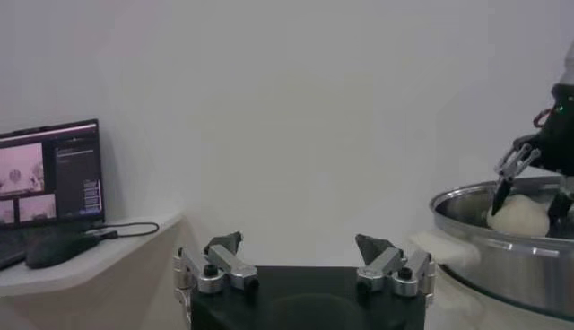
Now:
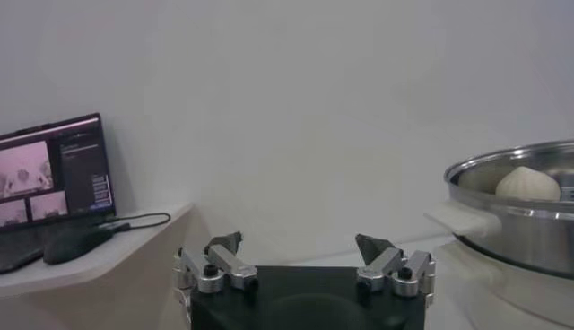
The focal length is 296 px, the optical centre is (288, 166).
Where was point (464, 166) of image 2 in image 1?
[449, 195]
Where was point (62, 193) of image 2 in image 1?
[52, 196]
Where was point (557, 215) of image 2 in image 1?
[534, 251]
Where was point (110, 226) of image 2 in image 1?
[97, 233]
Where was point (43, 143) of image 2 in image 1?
[39, 145]
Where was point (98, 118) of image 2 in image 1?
[95, 124]
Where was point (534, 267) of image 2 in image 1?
[510, 300]
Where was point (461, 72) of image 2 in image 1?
[453, 103]
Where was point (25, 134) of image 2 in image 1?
[22, 135]
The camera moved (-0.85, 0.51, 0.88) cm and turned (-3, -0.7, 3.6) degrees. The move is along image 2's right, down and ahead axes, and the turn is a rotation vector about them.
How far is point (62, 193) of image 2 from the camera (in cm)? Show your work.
Same point in image 1: (52, 196)
Lens distortion: small
Corrected for the turn = (52, 196) rotated by (3, 0.7, -3.6) degrees = (61, 195)
Shift in y = 195 - 193 = 2 px, too small to triangulate
Depth ≈ 69.8 cm
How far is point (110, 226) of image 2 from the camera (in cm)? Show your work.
Same point in image 1: (97, 233)
Lens distortion: small
Corrected for the turn = (97, 233) rotated by (3, 0.7, -3.6) degrees = (108, 228)
Shift in x = 108 - 110 = -2 px, too small to triangulate
Depth ≈ 57.0 cm
